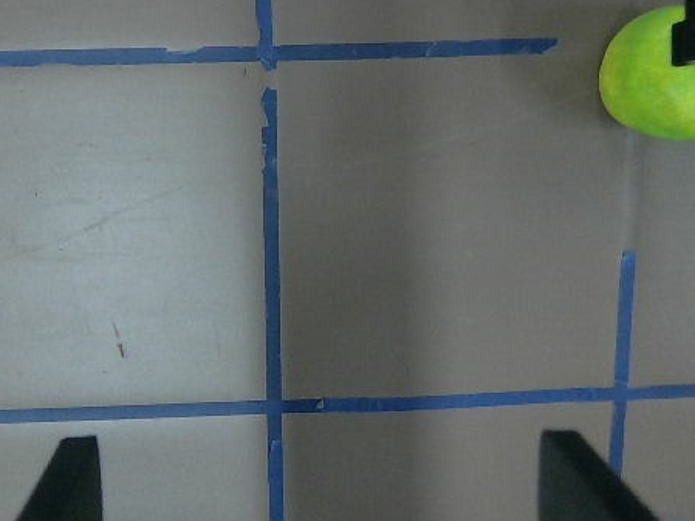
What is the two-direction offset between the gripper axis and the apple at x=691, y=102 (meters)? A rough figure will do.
right 0.23, then up 0.08

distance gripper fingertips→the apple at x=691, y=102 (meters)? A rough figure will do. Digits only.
0.35

